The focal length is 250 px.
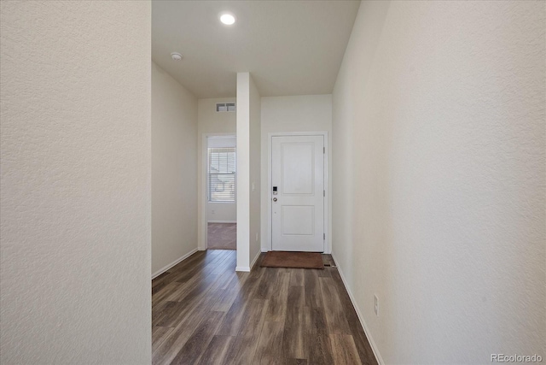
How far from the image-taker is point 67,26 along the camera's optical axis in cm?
63

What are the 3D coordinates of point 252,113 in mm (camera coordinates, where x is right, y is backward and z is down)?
(-287, -3590, -991)

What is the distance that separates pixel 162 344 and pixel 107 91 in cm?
179

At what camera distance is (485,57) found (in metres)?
0.67

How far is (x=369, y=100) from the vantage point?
183 centimetres

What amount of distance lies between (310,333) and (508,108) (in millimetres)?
1885

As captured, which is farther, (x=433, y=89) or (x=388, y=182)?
(x=388, y=182)

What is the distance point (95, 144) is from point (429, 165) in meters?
1.14

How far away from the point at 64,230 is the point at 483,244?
3.60ft

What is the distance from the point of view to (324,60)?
303cm

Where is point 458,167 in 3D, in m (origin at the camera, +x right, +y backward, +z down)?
(0.58, -0.78, -0.05)

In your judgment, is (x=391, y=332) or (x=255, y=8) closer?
(x=391, y=332)

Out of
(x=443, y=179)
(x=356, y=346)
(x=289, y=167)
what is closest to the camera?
(x=443, y=179)

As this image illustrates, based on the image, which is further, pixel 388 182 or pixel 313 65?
pixel 313 65

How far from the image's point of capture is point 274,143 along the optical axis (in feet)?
14.2

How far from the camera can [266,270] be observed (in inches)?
133

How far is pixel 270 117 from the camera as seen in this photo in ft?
14.2

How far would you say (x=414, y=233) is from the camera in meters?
1.11

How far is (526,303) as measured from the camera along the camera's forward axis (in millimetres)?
562

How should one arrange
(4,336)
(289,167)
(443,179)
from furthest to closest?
(289,167)
(443,179)
(4,336)

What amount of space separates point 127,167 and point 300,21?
7.16 feet

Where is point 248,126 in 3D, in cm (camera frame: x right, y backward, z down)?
(-33, -335, -74)

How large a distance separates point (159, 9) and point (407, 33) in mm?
2055
